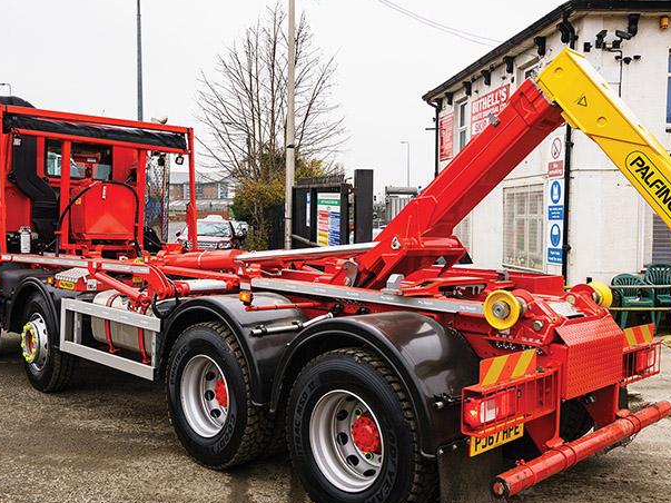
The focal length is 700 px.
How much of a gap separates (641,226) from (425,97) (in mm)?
9910

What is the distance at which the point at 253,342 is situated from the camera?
4635mm

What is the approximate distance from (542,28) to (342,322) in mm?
10319

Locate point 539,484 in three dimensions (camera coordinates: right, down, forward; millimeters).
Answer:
(1392, 1592, 4803)

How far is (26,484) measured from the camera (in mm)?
4674

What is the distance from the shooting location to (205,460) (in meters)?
4.96

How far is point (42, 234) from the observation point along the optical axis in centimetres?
829

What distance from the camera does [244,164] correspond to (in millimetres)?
22213

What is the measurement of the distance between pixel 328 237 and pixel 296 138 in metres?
10.2

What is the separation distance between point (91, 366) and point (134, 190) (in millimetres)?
2145

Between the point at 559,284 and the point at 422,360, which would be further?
the point at 559,284

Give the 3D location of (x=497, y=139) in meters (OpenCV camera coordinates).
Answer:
(1.13, -0.77, 4.82)

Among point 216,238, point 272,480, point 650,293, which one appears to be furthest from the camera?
point 216,238

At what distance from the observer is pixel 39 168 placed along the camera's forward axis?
820 cm

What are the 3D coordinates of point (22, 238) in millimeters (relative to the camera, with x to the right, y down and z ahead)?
(-3547, -147, 8010)

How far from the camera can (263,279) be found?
548cm

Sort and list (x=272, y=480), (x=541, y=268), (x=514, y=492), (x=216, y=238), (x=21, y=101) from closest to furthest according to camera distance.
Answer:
(x=514, y=492) → (x=272, y=480) → (x=21, y=101) → (x=541, y=268) → (x=216, y=238)

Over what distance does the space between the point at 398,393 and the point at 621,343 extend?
161 centimetres

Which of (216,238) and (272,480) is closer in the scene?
(272,480)

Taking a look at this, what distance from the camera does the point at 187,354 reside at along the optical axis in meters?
5.13

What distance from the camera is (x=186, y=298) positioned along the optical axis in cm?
560

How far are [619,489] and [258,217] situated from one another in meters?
16.8

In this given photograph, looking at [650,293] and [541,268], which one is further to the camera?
[541,268]
